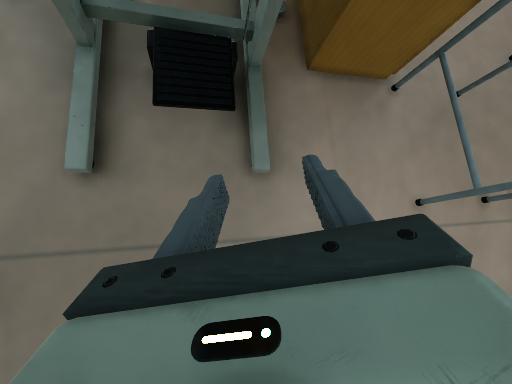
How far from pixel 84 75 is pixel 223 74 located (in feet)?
1.226

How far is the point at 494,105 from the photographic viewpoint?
110.7 cm

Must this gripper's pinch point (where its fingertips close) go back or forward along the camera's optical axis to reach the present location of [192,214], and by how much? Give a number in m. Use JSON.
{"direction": "back", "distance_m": 0.056}

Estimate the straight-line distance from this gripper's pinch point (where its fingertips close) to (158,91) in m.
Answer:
0.498

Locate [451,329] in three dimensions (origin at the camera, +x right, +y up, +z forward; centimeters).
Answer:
(3.4, -2.4, 4.0)

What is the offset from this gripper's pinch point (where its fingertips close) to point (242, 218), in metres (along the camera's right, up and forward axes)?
(-0.047, -0.090, 0.513)

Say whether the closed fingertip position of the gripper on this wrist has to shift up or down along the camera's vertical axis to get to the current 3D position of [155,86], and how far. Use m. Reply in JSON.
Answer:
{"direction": "up", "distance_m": 0.244}

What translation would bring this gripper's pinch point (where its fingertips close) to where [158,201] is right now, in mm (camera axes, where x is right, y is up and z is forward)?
(-280, -37, 466)

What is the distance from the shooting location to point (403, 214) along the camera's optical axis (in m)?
0.844

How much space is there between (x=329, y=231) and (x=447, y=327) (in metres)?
0.036

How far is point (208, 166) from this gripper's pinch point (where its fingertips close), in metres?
0.547

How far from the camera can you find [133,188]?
2.108 feet

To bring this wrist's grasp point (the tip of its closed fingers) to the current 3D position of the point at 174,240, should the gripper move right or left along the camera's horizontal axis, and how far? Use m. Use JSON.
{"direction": "left", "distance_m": 0.045}

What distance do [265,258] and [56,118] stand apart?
0.816m

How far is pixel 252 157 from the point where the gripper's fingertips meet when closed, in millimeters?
531

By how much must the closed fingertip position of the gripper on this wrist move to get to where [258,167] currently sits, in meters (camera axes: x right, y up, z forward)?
(0.001, 0.062, 0.501)

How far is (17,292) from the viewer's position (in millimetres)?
535

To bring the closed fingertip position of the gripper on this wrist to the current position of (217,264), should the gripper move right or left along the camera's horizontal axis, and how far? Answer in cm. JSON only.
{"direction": "left", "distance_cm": 1.8}

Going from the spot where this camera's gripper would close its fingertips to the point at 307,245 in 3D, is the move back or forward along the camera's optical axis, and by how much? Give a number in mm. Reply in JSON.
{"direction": "back", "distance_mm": 116}

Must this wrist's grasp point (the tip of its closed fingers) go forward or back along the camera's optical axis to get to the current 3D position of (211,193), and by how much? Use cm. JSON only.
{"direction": "back", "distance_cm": 3.3}
